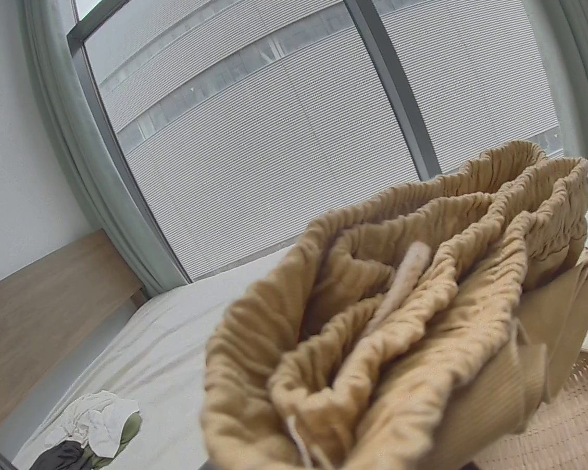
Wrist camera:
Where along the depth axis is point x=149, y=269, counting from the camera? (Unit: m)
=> roughly 1.378 m
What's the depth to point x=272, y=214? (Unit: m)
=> roughly 1.301 m
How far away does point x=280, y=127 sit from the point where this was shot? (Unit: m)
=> roughly 1.171 m
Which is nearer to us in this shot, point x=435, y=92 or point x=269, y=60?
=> point x=435, y=92
